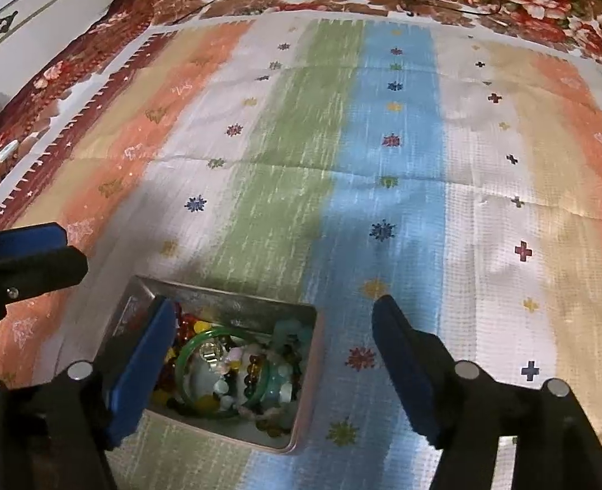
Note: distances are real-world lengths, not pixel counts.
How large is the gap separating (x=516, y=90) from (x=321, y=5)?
44.0 centimetres

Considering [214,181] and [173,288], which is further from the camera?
[214,181]

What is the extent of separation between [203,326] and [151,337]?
0.180m

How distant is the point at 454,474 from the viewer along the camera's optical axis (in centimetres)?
4.8

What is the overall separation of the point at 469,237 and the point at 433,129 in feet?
0.475

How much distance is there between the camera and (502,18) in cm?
53.4

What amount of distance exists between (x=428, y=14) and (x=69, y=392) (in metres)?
0.757

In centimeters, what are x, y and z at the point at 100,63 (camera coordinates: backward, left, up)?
(-59.2, 44.4, 39.9)

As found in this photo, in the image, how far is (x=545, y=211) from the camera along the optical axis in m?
0.291

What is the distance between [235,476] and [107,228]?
281 millimetres

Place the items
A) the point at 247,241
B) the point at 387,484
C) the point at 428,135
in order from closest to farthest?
the point at 387,484 < the point at 247,241 < the point at 428,135

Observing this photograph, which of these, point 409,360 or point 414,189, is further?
point 414,189

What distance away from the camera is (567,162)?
317mm

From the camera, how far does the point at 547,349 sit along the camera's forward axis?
0.220 meters

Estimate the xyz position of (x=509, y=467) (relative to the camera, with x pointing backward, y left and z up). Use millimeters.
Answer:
(-178, -156, -166)

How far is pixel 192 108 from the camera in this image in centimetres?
43.7

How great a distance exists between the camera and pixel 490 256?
0.277m

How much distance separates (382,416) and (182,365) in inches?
6.19

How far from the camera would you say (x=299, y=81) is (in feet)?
1.451

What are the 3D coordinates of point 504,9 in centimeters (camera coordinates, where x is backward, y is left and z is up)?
(-54.7, -48.6, 52.2)

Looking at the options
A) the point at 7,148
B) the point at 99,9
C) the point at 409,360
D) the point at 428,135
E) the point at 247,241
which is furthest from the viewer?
the point at 99,9

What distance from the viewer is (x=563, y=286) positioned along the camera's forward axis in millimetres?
249

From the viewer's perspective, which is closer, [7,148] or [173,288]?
[173,288]
